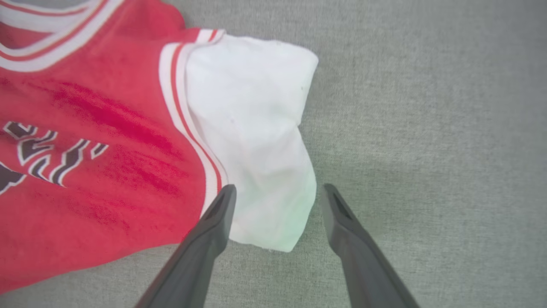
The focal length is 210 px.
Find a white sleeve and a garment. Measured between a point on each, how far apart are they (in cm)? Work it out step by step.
White sleeve: pixel (249, 74), depth ≈ 11.5 cm
Garment: pixel (145, 121), depth ≈ 12.9 cm
Gap in the image plane ≈ 7.0 cm
Depth gap = 12.9 − 11.5 = 1.4 cm
Total distance = √(gap in the image plane² + depth gap²) = √(7.0² + 1.4²) = 7.1 cm
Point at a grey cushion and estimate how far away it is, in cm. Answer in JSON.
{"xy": [424, 126], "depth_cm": 14.4}
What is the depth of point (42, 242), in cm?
13.4
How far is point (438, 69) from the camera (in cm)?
14.8
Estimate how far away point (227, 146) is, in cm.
11.7
